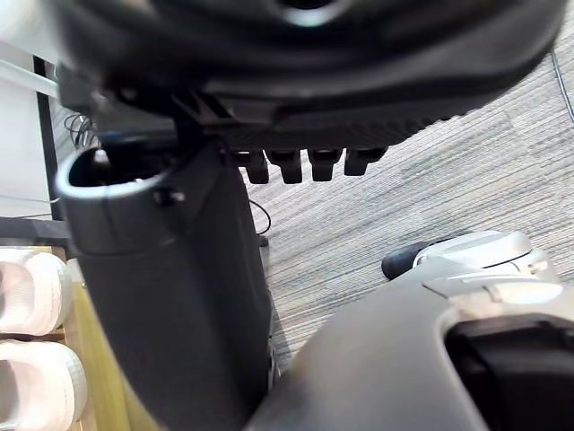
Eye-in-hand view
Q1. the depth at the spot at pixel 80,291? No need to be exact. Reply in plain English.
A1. About 29 cm.

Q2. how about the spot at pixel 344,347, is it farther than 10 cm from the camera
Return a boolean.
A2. False

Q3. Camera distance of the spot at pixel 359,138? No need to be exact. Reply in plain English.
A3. It's roughly 6 cm from the lens.

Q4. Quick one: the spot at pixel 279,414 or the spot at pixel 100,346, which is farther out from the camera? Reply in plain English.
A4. Farther: the spot at pixel 100,346

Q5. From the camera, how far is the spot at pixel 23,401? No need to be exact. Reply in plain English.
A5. About 25 cm from the camera.

